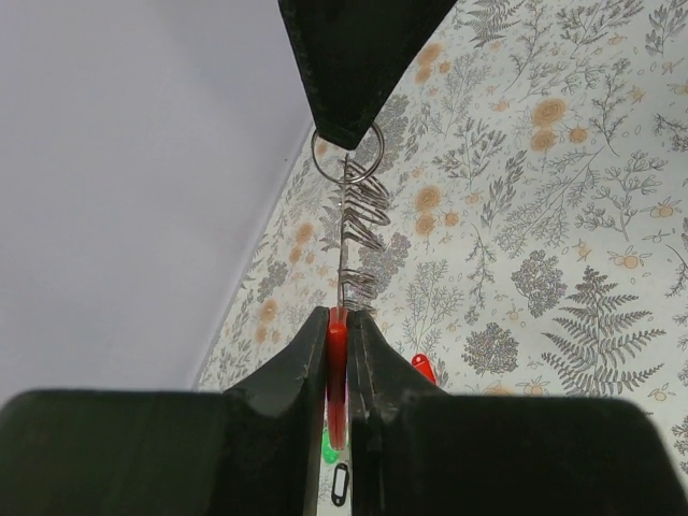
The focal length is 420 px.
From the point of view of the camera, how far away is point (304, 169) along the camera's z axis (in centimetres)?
79.7

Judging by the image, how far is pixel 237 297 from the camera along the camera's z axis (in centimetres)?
78.7

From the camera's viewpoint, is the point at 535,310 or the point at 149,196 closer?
the point at 535,310

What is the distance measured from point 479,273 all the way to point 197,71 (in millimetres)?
560

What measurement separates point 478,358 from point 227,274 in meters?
0.518

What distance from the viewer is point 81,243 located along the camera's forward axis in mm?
620

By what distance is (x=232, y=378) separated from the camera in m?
0.709

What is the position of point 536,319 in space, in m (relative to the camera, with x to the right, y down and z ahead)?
(0.199, 0.059, 0.436)

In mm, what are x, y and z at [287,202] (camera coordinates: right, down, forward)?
(-111, -116, 791)

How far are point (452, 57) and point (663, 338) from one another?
50.1 cm

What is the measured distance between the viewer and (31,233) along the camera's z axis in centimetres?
57.5

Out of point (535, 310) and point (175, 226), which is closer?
point (535, 310)

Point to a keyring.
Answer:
(345, 158)

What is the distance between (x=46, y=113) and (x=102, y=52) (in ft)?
0.390

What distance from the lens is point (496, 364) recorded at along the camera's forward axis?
0.446 meters

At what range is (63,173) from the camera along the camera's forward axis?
23.13 inches

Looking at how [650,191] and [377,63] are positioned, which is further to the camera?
[650,191]

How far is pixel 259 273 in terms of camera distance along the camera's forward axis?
76.9 centimetres
